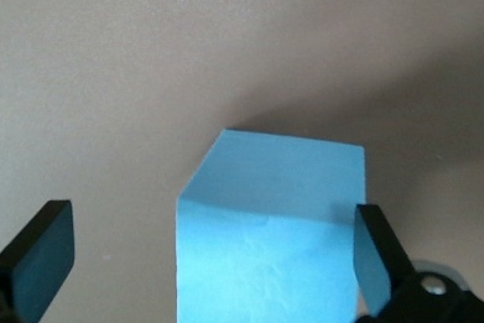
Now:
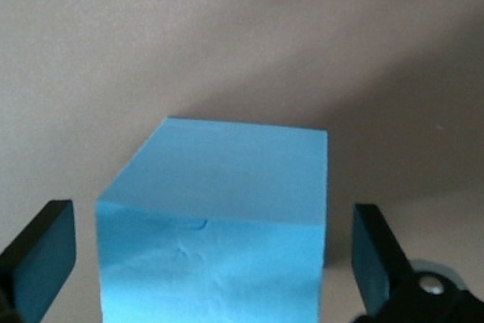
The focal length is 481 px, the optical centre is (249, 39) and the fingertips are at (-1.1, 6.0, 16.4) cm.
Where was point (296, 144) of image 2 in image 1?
[338, 156]
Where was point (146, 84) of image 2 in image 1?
[201, 97]
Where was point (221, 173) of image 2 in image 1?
[272, 180]
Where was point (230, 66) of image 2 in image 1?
[277, 83]
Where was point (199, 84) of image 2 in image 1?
[250, 99]
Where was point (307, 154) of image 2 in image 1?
[348, 165]
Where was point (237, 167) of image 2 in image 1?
[284, 175]
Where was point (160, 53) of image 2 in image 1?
[210, 68]
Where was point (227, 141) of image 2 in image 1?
[276, 151]
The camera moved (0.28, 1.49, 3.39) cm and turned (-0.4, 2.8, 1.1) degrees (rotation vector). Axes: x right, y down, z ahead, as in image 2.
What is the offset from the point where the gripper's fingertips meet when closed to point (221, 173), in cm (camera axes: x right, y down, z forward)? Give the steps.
Match in image 1: (272, 180)
Lens distortion: too large to triangulate
Estimated depth ~ 14.2 cm
Right of the camera = (x - centre x) * depth / focal length = (221 - 249) * 14.2 / 481 = -0.8 cm
Down from the camera = (y - centre y) * depth / focal length = (173 - 39) * 14.2 / 481 = 4.0 cm
From the fingertips = (right, down, depth) - fingertips = (-0.8, 4.0, 14.2) - (-1.1, 6.0, 16.4) = (0.3, -2.0, -2.2) cm
Between the fingers? no
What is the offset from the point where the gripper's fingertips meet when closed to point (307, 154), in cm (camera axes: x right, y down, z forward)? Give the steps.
Match in image 1: (348, 165)
Lens distortion: too large to triangulate
Estimated depth ~ 15.5 cm
Right of the camera = (x - centre x) * depth / focal length = (307 - 249) * 15.5 / 481 = 1.9 cm
Down from the camera = (y - centre y) * depth / focal length = (154 - 39) * 15.5 / 481 = 3.7 cm
From the fingertips = (right, down, depth) - fingertips = (1.9, 3.7, 15.5) - (-1.1, 6.0, 16.4) = (3.0, -2.3, -0.9) cm
Between the fingers? no
